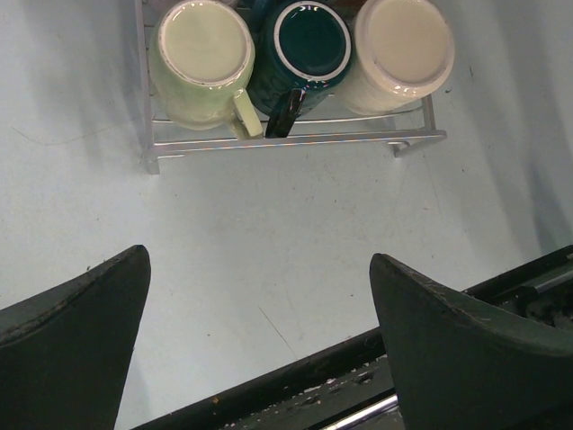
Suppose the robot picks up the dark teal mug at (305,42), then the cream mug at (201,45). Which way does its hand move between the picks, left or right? left
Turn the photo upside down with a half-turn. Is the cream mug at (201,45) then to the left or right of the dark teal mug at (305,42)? right
